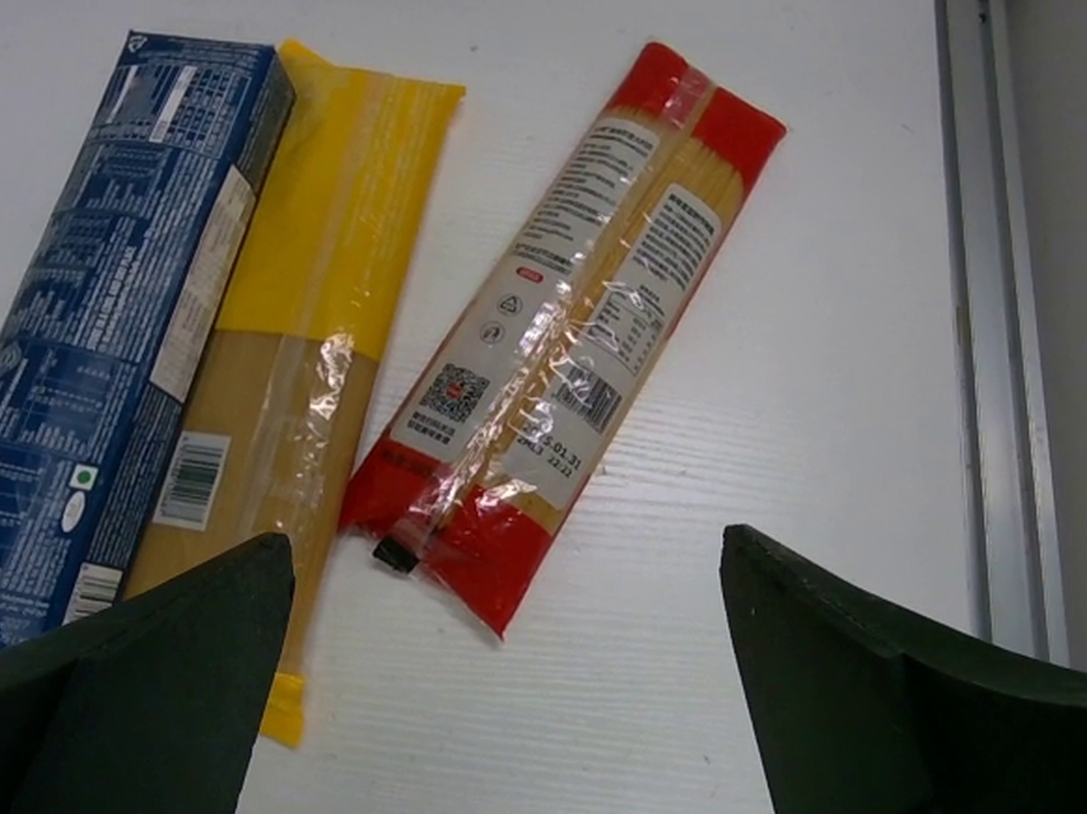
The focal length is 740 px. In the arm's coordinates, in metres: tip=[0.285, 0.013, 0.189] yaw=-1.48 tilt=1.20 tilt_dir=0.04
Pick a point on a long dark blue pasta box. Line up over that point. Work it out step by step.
Long dark blue pasta box: at (53, 471)
Going straight down, the gripper lands at: (471, 621)
Error right in the picture ≈ -0.149 m
Error up in the picture ≈ 0.046 m
Picture right, in the arm's axes = (cos(yaw), sin(yaw)) = (cos(-1.48), sin(-1.48)) = (0.091, -0.996)
Picture up, in the arm's axes = (-sin(yaw), cos(yaw)) = (0.996, 0.091)
Move = error right * picture right + error up * picture up = -0.149 * (0.091, -0.996) + 0.046 * (0.996, 0.091) = (0.032, 0.153) m
Goal = tip + move = (0.285, 0.013) + (0.032, 0.153) = (0.317, 0.166) m
Length of the move = sqrt(0.032^2 + 0.153^2) = 0.156 m
Lined up before moving (within 0.02 m)? 0.156 >= 0.02, so no
